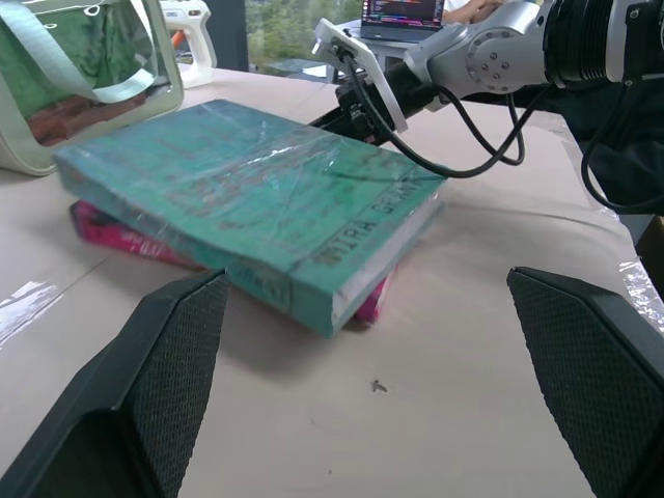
How much extra distance from the camera does the point at (340, 184) have compared with the point at (2, 461)? Roughly 11 centimeters
In terms of distance from the camera, by what margin does the point at (397, 70) exceed the point at (102, 165)? Roughly 7 centimeters
Give me the range from the camera to the pink book near (134, 240). Roughly 28 centimeters
Depth of the point at (297, 211) from the viewer? Roughly 25 centimeters
